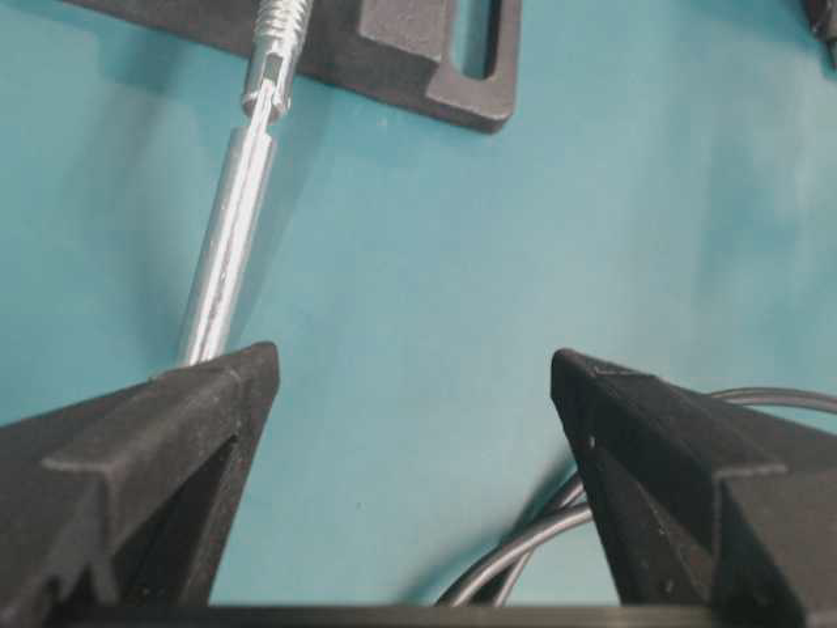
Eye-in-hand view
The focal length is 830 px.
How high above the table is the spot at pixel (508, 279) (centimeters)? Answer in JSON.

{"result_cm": 0.0}

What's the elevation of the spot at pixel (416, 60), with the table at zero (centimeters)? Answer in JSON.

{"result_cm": 2.2}

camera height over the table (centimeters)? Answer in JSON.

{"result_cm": 21.0}

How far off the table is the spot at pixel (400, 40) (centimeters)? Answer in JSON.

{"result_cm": 2.4}

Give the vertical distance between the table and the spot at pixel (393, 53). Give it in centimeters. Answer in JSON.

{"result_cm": 2.1}

